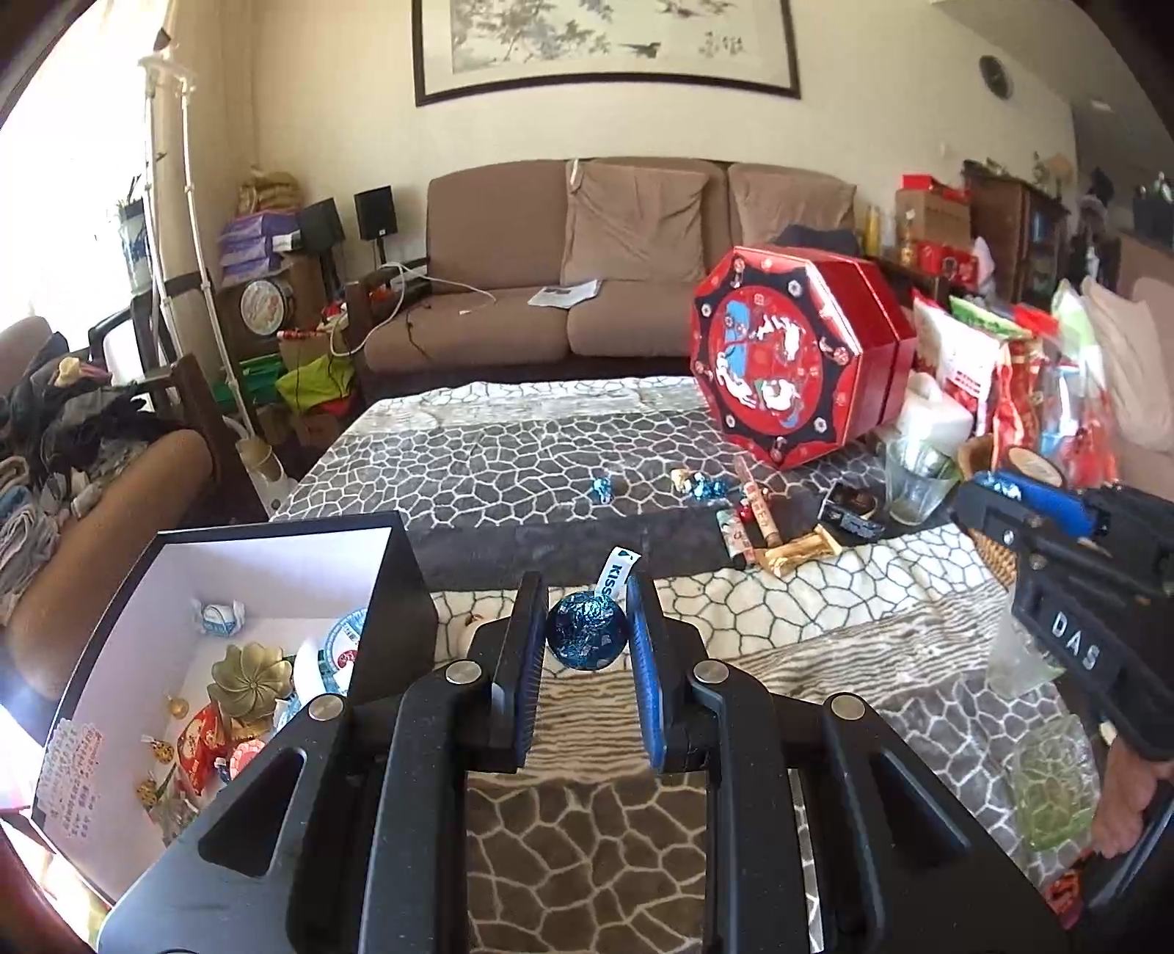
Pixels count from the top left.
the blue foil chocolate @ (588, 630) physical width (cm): 2.0
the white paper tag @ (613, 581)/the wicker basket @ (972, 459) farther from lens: wicker basket
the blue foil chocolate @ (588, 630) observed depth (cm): 10.2
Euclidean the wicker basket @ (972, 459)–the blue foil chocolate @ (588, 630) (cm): 55.4
